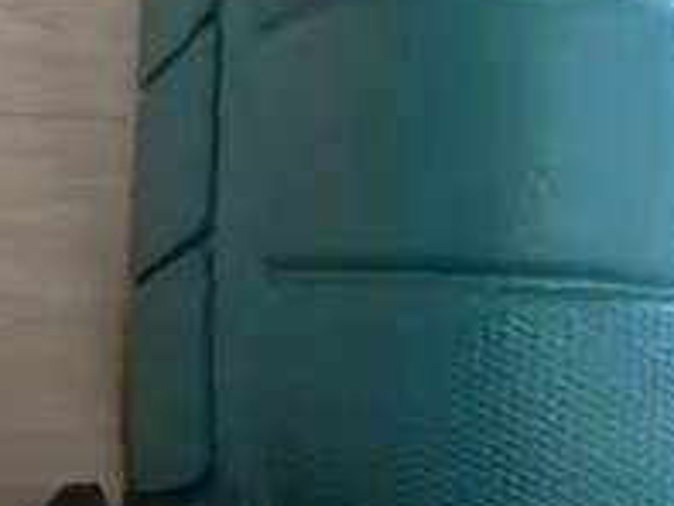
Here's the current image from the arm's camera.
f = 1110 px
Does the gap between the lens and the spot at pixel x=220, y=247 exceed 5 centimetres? Yes
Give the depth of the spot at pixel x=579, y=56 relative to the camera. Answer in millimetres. Close to 104 millimetres.
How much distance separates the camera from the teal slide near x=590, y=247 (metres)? 0.101 metres or so.
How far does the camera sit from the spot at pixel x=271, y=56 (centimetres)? Close to 11.4 centimetres.
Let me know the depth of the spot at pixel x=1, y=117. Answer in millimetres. Depth: 119 millimetres.
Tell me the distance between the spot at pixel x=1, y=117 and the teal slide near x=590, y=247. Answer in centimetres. Best guess: 6.1 centimetres.
